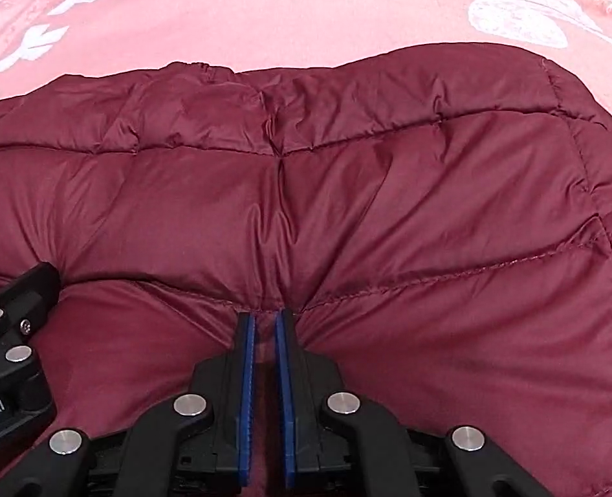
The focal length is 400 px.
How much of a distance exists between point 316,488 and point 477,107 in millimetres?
137

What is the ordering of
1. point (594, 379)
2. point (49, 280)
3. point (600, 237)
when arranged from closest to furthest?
point (594, 379) < point (600, 237) < point (49, 280)

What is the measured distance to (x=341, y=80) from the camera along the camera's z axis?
165mm

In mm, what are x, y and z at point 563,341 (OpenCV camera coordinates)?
(69, 25, 89)

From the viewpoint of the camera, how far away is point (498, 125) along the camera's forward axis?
128mm

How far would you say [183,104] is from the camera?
0.533 feet

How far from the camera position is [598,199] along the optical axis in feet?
0.36

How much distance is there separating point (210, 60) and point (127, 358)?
265 mm

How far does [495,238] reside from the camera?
0.11 meters

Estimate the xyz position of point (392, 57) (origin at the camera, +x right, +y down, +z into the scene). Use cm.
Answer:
(4.1, -8.6, 16.6)

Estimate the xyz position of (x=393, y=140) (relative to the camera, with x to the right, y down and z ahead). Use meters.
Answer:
(0.032, -0.039, 0.140)

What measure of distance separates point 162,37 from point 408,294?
359 millimetres

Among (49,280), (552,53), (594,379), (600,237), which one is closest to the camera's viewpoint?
(594,379)

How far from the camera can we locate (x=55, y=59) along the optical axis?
35.0 centimetres

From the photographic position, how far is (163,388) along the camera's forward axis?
0.325 feet

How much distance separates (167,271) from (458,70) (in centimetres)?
14.0

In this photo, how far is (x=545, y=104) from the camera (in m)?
0.13

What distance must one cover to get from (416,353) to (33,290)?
0.12 meters

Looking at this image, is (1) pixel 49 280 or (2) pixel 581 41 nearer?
(1) pixel 49 280

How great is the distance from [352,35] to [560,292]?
0.922 feet

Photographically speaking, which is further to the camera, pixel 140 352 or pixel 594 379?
pixel 140 352

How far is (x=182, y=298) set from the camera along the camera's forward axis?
0.400ft

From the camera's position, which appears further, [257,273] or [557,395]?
[257,273]
